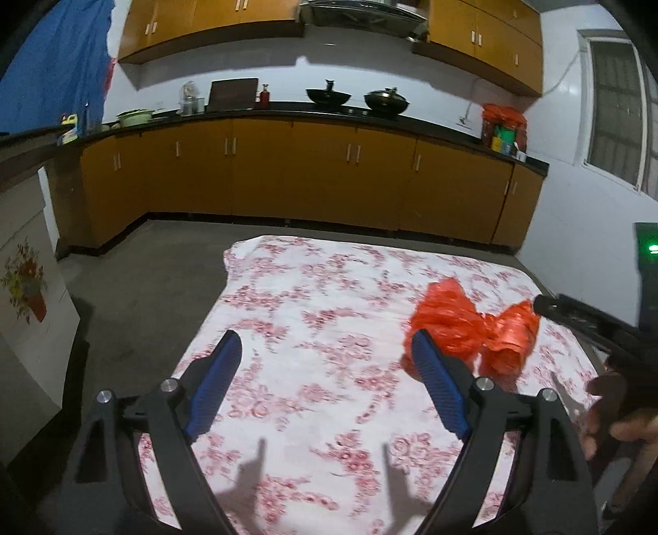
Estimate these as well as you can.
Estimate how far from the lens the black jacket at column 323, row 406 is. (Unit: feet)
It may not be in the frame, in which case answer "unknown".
unknown
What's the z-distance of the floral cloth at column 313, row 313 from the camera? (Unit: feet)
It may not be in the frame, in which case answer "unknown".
0.9 feet
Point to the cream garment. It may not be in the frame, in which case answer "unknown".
unknown
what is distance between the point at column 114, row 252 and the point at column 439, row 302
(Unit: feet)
5.9 feet
